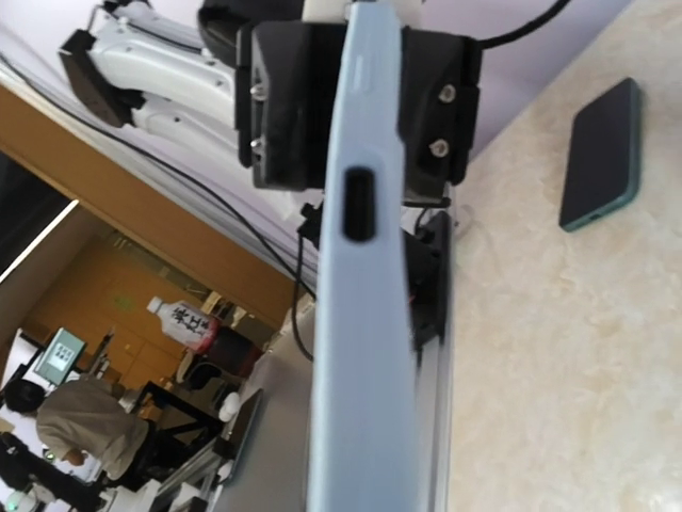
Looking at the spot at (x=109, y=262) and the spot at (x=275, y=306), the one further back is the spot at (x=109, y=262).
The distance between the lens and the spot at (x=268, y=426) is 0.74 meters.
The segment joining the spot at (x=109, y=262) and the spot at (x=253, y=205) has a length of 5.96 meters.
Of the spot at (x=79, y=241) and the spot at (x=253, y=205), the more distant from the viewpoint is the spot at (x=79, y=241).
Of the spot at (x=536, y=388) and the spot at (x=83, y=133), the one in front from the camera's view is the spot at (x=536, y=388).
